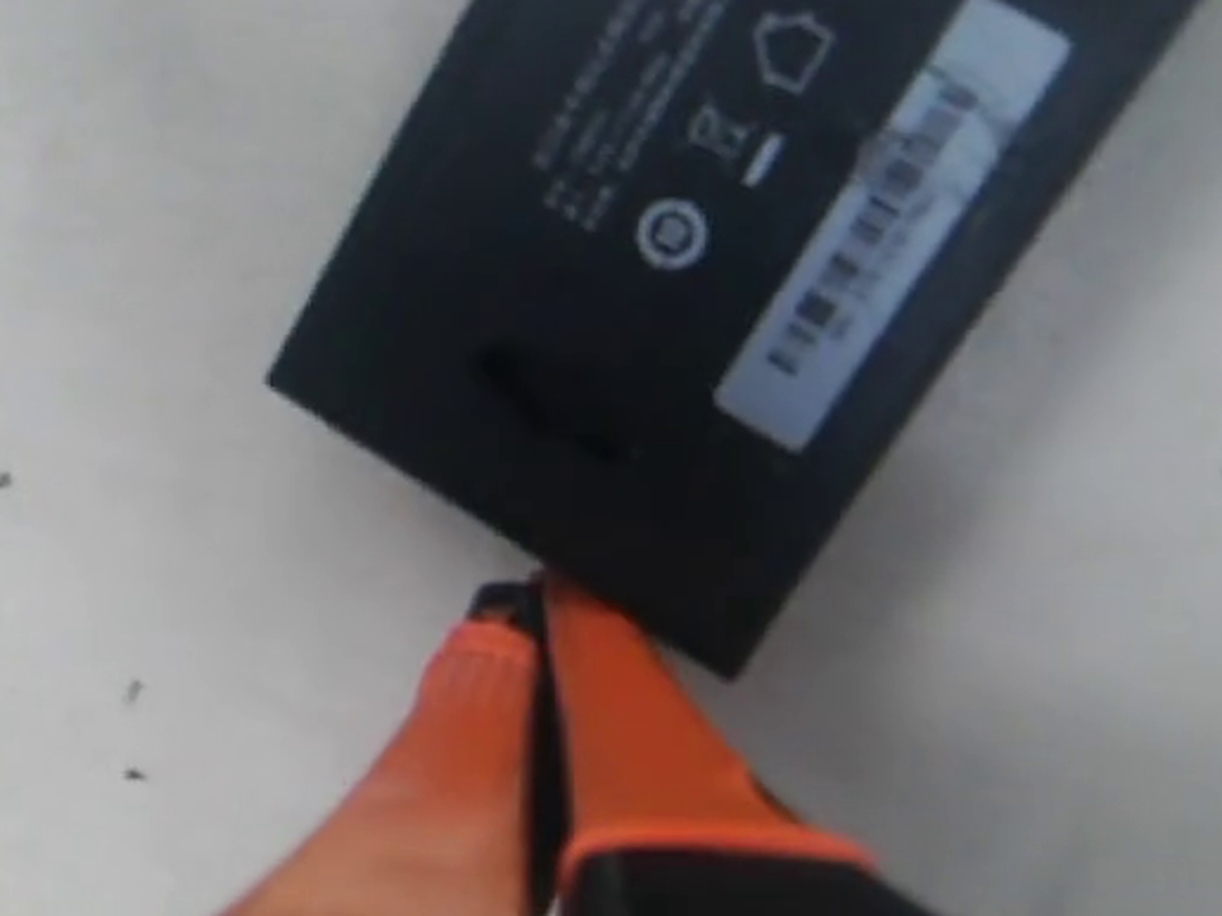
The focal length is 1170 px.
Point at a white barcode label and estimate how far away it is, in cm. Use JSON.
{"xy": [895, 264], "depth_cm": 10.0}
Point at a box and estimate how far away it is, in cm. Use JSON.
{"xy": [724, 240], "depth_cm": 10.2}
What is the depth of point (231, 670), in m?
0.137
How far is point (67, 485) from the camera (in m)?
0.139
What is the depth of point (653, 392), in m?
0.105
